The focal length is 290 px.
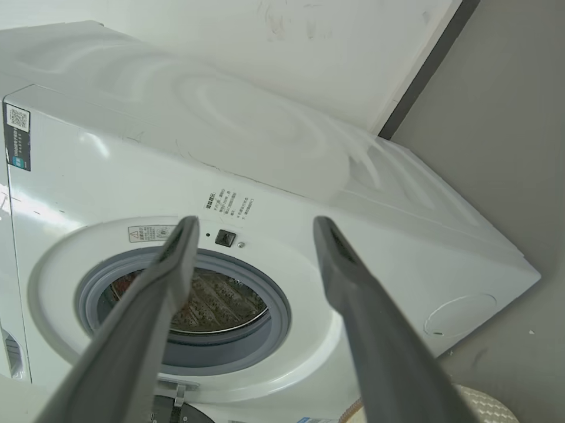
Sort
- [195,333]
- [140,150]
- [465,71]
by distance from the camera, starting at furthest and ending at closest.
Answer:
1. [465,71]
2. [195,333]
3. [140,150]

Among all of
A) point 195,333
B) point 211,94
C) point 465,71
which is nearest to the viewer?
point 211,94

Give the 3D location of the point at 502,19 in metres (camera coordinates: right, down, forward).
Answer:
(0.505, -0.442, 0.686)

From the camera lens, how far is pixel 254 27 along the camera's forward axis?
75.3cm

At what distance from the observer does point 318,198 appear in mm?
342

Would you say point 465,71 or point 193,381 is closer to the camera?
point 193,381

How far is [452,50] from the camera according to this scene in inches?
32.13

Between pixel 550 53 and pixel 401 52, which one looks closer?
pixel 550 53

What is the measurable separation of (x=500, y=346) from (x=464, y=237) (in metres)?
0.214

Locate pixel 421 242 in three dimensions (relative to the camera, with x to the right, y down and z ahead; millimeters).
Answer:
(174, 39, 385)

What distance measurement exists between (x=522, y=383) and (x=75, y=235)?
671 millimetres

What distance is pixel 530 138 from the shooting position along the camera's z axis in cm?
56.3

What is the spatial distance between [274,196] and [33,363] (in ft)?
1.887

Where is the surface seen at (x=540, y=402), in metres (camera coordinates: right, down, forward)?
(0.369, 0.274, 0.431)

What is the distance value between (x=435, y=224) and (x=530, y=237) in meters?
0.209

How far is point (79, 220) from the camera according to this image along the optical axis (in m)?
0.310

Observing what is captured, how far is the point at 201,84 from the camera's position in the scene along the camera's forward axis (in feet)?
1.747

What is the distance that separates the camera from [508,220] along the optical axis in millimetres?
561

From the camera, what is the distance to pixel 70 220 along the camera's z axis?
30.8cm

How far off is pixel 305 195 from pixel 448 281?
262mm

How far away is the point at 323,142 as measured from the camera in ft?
1.851

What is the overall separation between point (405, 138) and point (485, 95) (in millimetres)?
246
